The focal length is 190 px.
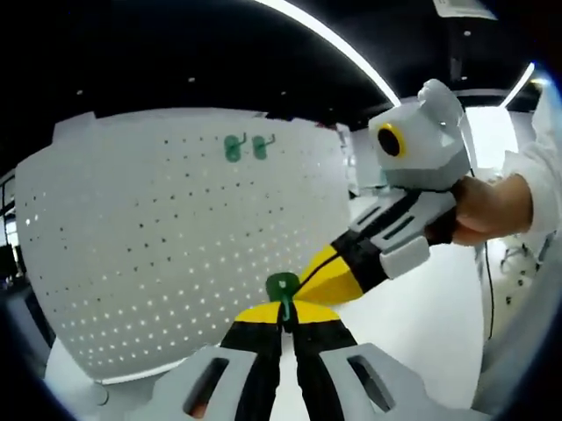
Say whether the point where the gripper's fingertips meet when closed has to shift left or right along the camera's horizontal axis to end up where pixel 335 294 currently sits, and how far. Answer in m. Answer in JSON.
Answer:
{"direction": "right", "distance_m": 0.036}

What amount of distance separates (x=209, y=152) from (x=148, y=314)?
0.828 feet

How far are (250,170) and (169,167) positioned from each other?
12.9 cm

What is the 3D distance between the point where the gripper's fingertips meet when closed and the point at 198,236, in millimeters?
165

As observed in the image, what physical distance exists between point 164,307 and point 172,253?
3.20 inches

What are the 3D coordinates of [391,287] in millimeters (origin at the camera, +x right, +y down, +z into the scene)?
(234, 158, 335)

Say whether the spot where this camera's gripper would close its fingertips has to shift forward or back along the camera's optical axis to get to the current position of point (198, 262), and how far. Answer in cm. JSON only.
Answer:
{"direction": "forward", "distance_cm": 11.5}

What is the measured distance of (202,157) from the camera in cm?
24.1

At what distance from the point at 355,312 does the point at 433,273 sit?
0.227m

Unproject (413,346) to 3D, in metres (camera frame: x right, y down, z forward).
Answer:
(0.188, 0.190, 0.169)

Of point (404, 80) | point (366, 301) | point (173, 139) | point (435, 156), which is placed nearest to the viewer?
point (435, 156)

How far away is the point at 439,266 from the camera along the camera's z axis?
332 mm

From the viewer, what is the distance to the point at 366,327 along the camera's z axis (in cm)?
24.7

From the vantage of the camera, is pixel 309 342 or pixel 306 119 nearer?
pixel 309 342

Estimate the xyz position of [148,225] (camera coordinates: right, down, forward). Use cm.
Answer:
(-17.2, 1.4, 19.4)

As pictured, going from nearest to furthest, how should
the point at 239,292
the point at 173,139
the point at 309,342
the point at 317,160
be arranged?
the point at 309,342 < the point at 173,139 < the point at 239,292 < the point at 317,160

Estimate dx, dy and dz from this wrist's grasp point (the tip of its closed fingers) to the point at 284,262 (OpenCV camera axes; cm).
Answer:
(0.6, 4.0, 21.9)

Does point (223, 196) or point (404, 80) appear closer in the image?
point (223, 196)

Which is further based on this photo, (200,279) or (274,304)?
(200,279)

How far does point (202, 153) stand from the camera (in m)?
0.240

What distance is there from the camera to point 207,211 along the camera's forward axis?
24.9 cm

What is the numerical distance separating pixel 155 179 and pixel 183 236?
85 millimetres

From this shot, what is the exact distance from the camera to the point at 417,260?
90mm

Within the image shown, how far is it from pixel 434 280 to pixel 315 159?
0.390 metres

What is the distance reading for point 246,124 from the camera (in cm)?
28.4

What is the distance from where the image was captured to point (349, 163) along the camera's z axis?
14.078 ft

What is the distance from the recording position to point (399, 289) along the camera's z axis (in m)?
0.315
